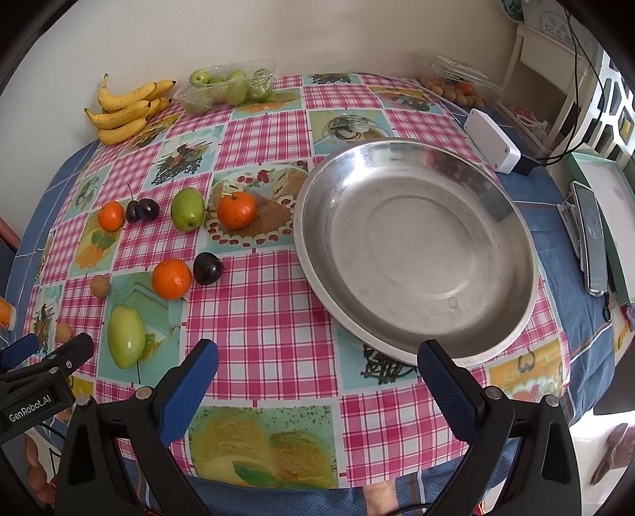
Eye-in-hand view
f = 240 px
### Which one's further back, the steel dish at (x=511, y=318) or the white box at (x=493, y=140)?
white box

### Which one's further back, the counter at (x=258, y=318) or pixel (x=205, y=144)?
pixel (x=205, y=144)

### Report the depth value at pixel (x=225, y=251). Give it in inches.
8

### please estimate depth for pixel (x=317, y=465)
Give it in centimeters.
13

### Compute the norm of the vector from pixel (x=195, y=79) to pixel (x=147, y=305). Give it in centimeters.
43

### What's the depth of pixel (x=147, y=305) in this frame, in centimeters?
19

